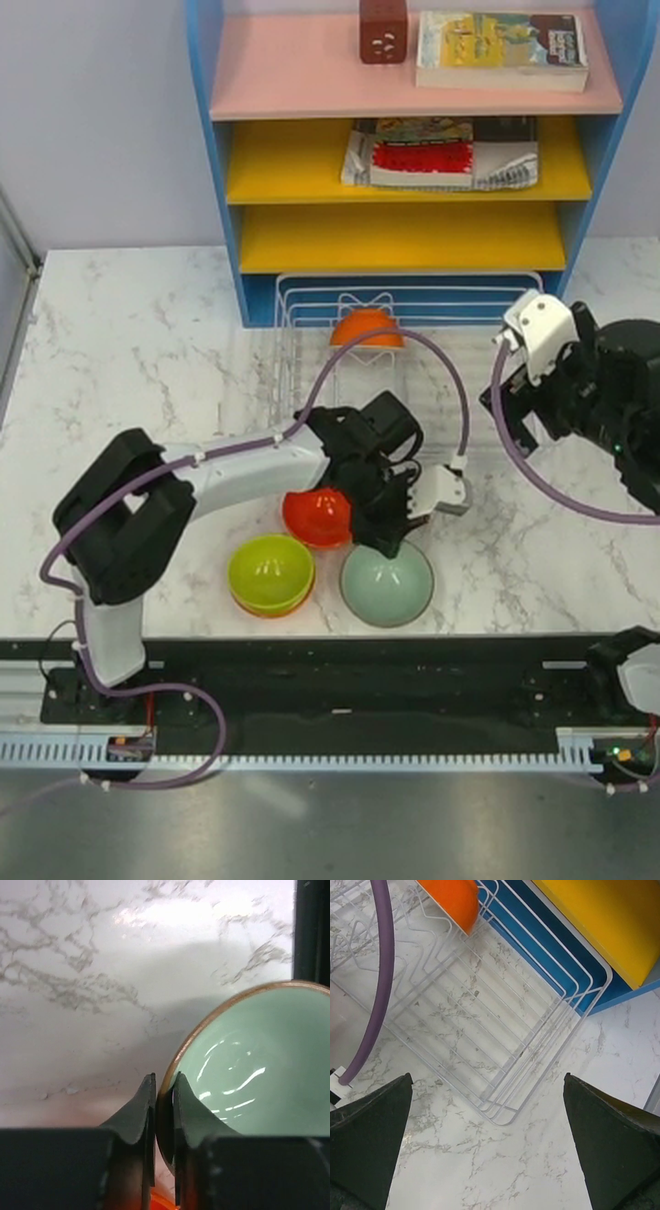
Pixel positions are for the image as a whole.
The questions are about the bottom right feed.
Operator: Give me the depth of pixel x=628, y=1196. Use mm.
Robot: Roughly 82 mm
Operator: What's the z-distance of pixel x=381, y=1143 from the camera (mm)?
Robot: Roughly 108 mm
Operator: What's the camera depth reading for pixel x=626, y=1047 (mm)?
Robot: Roughly 561 mm
Operator: What's the distance from my viewpoint to pixel x=409, y=968 (mm)?
Robot: Roughly 426 mm
Operator: Find the depth of pixel x=356, y=1031. Use mm.
Robot: Roughly 381 mm
Operator: Does the gap between the lens and pixel x=500, y=1181 exceed 990 mm? Yes or no?
Robot: No
Operator: Give me the range from the camera to pixel x=375, y=1144. Use mm.
Robot: Roughly 103 mm
Operator: Measure the straight-line distance from pixel x=628, y=1196 to pixel x=626, y=1047. Use mm.
Robot: Roughly 533 mm
